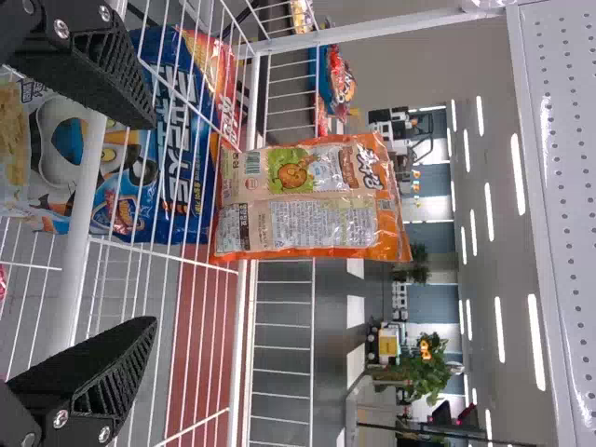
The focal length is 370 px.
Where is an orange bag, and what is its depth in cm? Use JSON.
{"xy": [308, 200], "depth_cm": 40.3}
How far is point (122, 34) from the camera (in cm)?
13.0
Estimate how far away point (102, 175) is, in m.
0.422
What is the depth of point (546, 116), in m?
0.406
